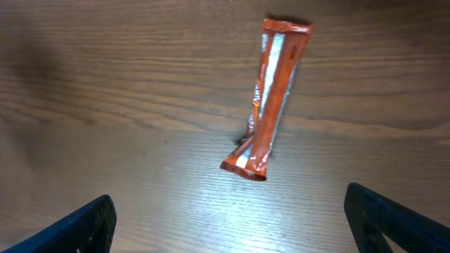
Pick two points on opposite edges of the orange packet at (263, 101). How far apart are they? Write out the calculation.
Real size ≈ 17.6 cm
Endpoints: (241, 175), (288, 22)
Size in pixels = √((288 - 241)² + (175 - 22)²) = 160 px
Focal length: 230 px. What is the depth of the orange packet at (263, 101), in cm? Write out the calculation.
Distance from the camera = focal length · real size / size in pixels = 230 · 17.6 / 160 = 25.3 cm
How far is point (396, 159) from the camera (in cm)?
24.5
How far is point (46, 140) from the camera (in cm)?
35.2
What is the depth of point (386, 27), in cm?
22.9
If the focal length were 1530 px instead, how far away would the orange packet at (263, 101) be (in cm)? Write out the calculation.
Distance from the camera = focal length · real size / size in pixels = 1530 · 17.6 / 160 = 168.3 cm
